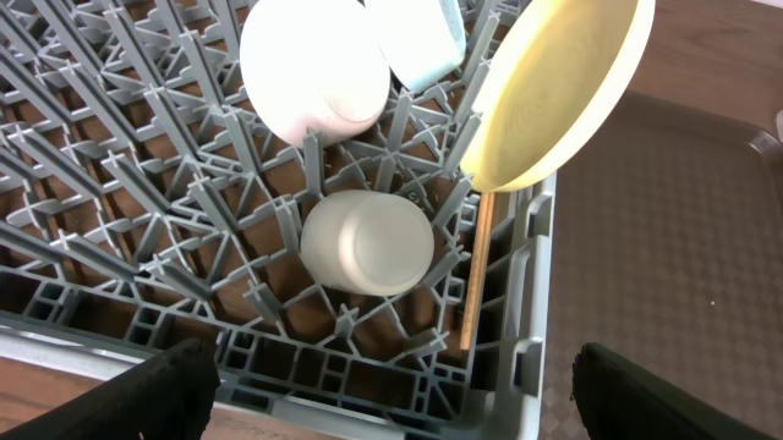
Lining my fingers up with the grey dish rack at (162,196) takes a sideways move of 170 millimetres to the left.
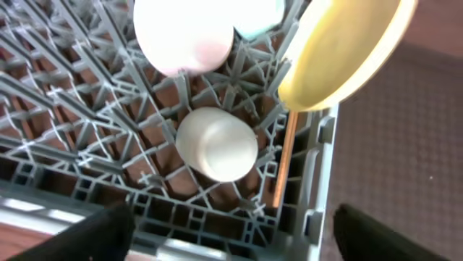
Lining my fingers up with the yellow plate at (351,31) takes a sideways move of 127 millimetres to the right.
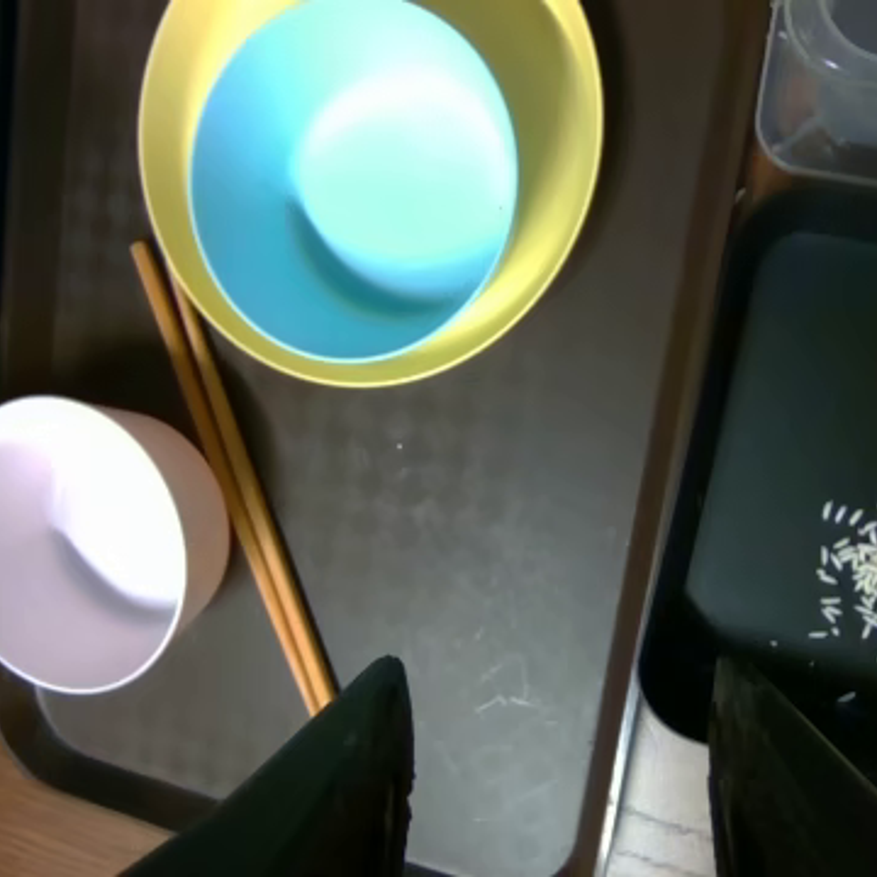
Lining my fingers up with the white bowl at (79,512) takes a sideways move of 217 millimetres to the left.
